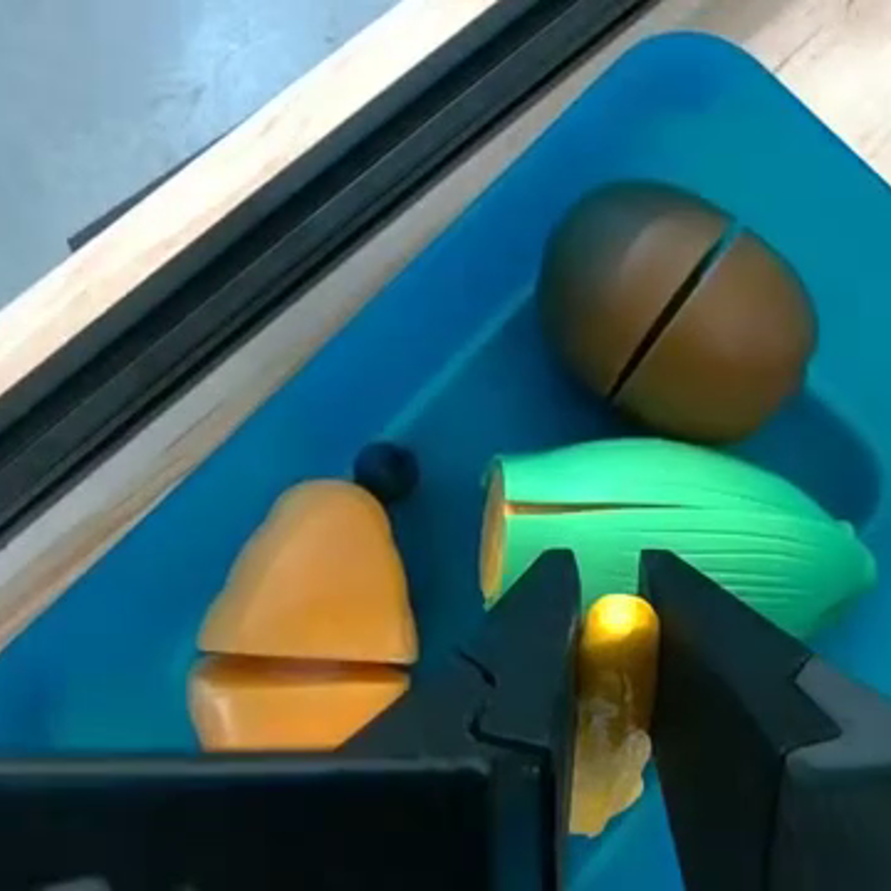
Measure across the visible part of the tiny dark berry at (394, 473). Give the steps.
True size ≈ 1.6 cm
Endpoints: (361, 448), (414, 489)
Size in the image = sqrt((414 - 361)^2 + (489 - 448)^2) = 67 px
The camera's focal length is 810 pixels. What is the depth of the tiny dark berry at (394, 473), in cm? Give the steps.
Distance from the camera = focal length * true size / size in the image = 810 * 1.6 / 67 = 19.3 cm
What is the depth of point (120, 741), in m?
0.147
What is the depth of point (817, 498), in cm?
21.4
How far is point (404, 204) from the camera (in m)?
0.205
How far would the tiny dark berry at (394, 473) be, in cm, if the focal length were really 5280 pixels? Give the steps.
Distance from the camera = focal length * true size / size in the image = 5280 * 1.6 / 67 = 126.1 cm
